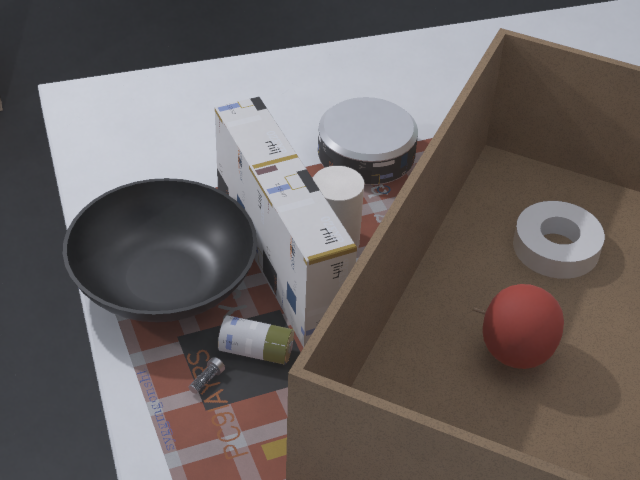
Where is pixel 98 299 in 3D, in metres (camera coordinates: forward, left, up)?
(0.812, 0.158, -0.042)

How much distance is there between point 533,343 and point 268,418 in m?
0.191

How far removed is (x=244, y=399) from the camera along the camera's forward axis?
0.803 meters

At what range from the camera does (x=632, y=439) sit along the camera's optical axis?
78.6 cm

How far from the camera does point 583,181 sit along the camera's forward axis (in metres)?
0.977

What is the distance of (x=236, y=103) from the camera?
2.932 feet

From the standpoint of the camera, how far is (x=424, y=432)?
650 millimetres

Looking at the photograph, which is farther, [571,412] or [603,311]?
[603,311]

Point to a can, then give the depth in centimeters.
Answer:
[368, 139], 95.7 centimeters

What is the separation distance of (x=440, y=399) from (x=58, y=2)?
5.886 feet

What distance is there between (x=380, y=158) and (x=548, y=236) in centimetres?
15.1

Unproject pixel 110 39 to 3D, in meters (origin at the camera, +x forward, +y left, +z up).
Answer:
(2.284, 0.420, 0.402)

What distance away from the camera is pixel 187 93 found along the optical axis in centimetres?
105.1

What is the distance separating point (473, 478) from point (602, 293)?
0.278 metres

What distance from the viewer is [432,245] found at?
915 mm

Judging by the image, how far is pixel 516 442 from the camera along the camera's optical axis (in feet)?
2.563

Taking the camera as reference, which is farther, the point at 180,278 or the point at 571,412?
the point at 180,278

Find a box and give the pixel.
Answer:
(283, 213)

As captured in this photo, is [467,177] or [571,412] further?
[467,177]
